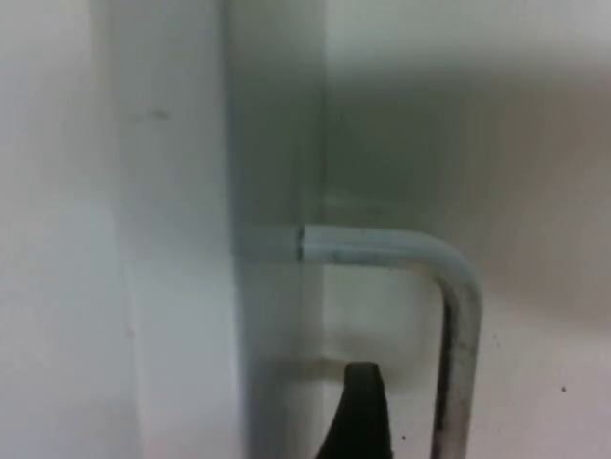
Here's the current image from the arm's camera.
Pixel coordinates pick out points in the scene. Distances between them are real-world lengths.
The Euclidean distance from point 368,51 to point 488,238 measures 43 millimetres.
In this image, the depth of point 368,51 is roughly 114 millimetres.
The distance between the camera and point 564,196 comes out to 112 millimetres.
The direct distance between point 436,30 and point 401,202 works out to 33 millimetres.
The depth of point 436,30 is 109 millimetres.
